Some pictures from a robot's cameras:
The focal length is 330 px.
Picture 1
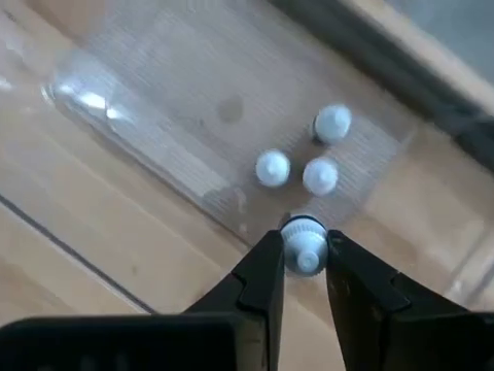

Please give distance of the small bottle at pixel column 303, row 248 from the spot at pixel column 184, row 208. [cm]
12.5 cm
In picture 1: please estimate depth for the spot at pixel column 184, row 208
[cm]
21.3 cm
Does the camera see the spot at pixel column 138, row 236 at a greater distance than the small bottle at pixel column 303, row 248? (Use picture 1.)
yes
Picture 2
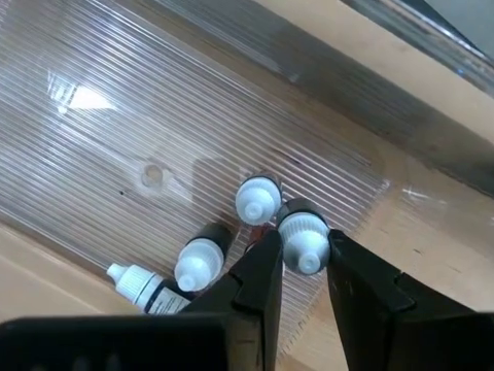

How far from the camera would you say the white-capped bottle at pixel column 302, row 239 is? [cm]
9.6 cm
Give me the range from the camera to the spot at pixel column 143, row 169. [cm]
17.1 cm
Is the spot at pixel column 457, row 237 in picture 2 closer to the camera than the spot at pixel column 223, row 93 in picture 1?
yes
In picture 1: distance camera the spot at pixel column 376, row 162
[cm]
20.2 cm
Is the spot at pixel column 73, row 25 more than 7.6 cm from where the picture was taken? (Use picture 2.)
yes
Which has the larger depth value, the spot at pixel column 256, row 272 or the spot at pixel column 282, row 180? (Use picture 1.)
the spot at pixel column 282, row 180
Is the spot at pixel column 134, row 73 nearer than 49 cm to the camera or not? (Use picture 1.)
yes
